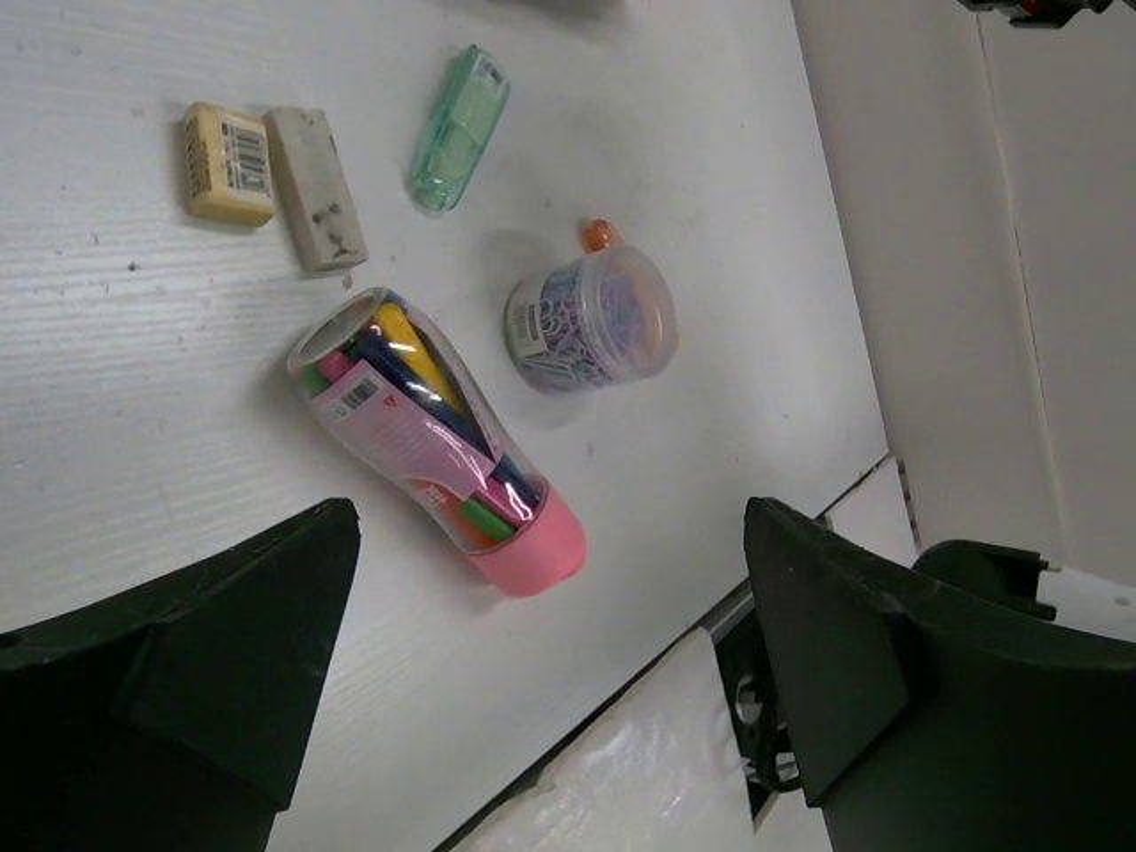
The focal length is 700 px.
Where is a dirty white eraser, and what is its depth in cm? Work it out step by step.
Pixel: (313, 194)
Opposite edges: (287, 108), (337, 269)
Size in the image = sqrt((337 - 287)**2 + (269 - 108)**2) = 169 px
True size ~ 5.6 cm
Depth = focal length * true size / size in the image = 700 * 5.6 / 169 = 23.2 cm
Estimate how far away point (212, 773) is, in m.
0.090
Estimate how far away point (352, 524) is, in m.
0.149
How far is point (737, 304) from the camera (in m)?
0.489
